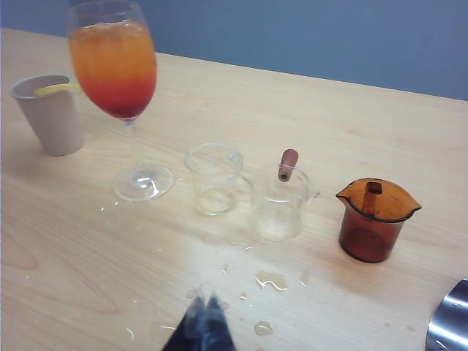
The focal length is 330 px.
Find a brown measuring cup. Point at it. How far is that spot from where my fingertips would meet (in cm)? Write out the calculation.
Where the fingertips would meet: at (207, 303), depth ~ 9.6 cm
Brown measuring cup: at (376, 219), depth ~ 28.0 cm
Forward = object depth - fingertip depth = 28.0 - 9.6 = 18.4 cm
Right of the fingertips ~ 12.5 cm
Down from the fingertips ~ 0.1 cm
Distance = sqrt(forward**2 + right**2 + down**2) = sqrt(18.4**2 + 12.5**2 + 0.1**2) = 22.2 cm
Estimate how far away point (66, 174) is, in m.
0.432
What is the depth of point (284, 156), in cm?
38.5
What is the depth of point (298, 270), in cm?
31.1
